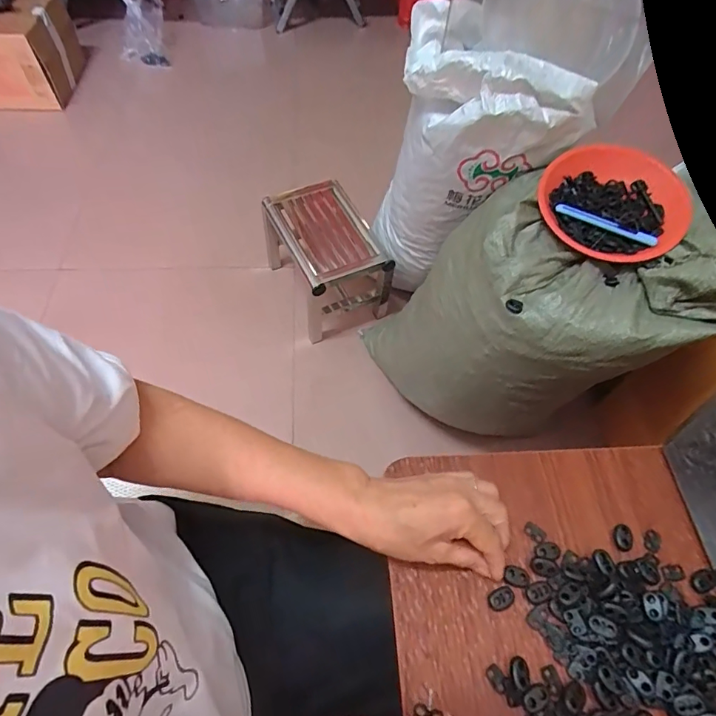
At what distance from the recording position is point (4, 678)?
0.611ft

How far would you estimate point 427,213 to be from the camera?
2.839ft

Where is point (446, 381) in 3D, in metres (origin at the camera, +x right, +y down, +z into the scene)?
(0.153, 0.040, 0.806)

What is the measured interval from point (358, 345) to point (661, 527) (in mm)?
776

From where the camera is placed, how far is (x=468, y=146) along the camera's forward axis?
2.289ft

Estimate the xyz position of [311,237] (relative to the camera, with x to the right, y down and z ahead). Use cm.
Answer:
(-12.7, -32.4, 125.4)

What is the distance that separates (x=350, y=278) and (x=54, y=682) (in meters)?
0.92

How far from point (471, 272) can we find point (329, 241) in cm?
68.6

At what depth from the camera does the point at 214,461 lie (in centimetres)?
35.5

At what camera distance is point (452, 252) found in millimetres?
753

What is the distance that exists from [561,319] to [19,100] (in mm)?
1881

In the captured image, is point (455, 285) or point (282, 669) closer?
point (282, 669)

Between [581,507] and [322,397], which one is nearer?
[581,507]

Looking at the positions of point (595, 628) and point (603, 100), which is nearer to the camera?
point (595, 628)

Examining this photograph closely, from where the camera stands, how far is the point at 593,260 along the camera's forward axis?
632 millimetres

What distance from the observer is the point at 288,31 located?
7.228 ft

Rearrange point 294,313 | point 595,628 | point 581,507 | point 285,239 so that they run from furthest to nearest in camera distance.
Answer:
point 294,313 → point 285,239 → point 581,507 → point 595,628

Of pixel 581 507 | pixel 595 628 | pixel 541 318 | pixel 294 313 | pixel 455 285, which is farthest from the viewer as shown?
pixel 294 313

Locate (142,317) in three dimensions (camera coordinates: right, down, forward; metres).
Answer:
(-0.640, -0.120, 1.380)

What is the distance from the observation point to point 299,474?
0.36 meters

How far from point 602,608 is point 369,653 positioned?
20.5 cm

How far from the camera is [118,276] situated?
1.25 m

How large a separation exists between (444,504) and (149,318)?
50.58 inches
